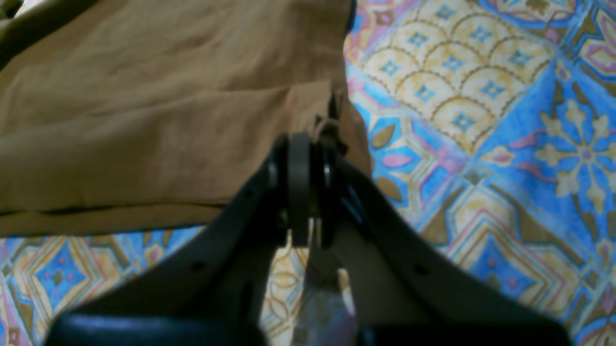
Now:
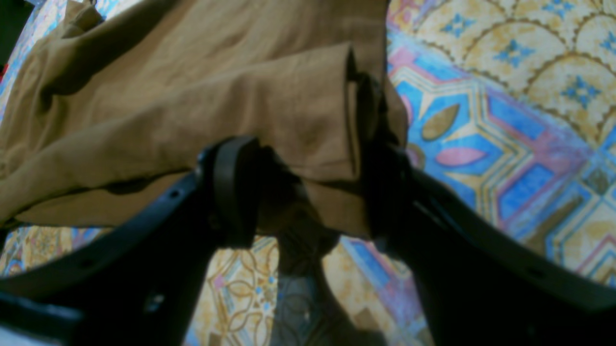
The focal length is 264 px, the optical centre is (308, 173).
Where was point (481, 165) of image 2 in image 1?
[409, 166]
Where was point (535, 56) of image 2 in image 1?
[436, 97]
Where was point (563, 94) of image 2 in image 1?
[451, 123]
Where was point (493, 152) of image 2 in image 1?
[416, 158]
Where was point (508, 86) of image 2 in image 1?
[422, 115]
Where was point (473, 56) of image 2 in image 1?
[401, 92]
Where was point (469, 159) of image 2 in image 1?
[402, 163]
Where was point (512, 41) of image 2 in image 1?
[423, 85]
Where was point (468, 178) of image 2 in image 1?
[403, 175]
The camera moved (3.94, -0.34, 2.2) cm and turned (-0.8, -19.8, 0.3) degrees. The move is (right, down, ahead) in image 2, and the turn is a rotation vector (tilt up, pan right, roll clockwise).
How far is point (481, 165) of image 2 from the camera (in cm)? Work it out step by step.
Match in image 1: (409, 166)
Lens distortion: small
Without the rotation = (409, 166) rotated by (0.8, 19.8, -0.3) degrees = (535, 159)
Disparity in x = 535 - 481 = 54 px
Pixels from centre = 535 - 308 = 227 px
Depth = (focal length * move right - pixels from centre * move ahead) / disparity = (264 * 3.94 - 227 * 2.2) / 54 = (1040.16 - 499.4) / 54 = 540.76 / 54 = 10.0 cm
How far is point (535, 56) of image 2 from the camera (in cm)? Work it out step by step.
Match in image 1: (436, 97)
Lens distortion: small
Without the rotation = (436, 97) rotated by (0.8, 19.8, -0.3) degrees = (579, 69)
Disparity in x = 579 - 535 = 44 px
Pixels from centre = 579 - 308 = 271 px
Depth = (focal length * move right - pixels from centre * move ahead) / disparity = (264 * 3.94 - 271 * 2.2) / 44 = (1040.16 - 596.2) / 44 = 443.96 / 44 = 10.1 cm
